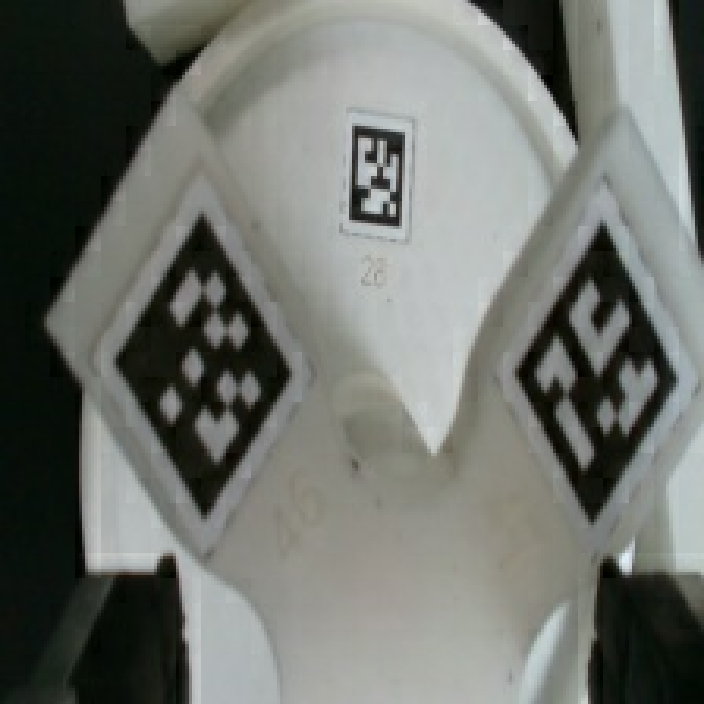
Prompt: Tell me which of the surface at [262, 275] and the surface at [677, 149] sits nearer to the lens. Tell me briefly.
Response: The surface at [262, 275] is the nearer one.

Prompt: Is the surface at [180, 378] or is the surface at [391, 202] the farther one from the camera? Tell me briefly.
Response: the surface at [391, 202]

Prompt: What is the direct line distance between the surface at [375, 598] and the surface at [262, 275]? Report lengths in meters. Tell me briefly.
Response: Somewhere around 0.03 meters.

Prompt: Q: distance between the surface at [677, 149] and the surface at [391, 202]? Report lengths in meters. Tell me briefly.
Response: ~0.10 meters

Prompt: In this image, which is closer: the surface at [253, 187] or the surface at [385, 652]? Tell me briefly.
Response: The surface at [385, 652], by the look of it.

Prompt: Depth estimate for the surface at [375, 598], please. Report lengths in meters. Tell me briefly.
Response: 0.08 meters or so.

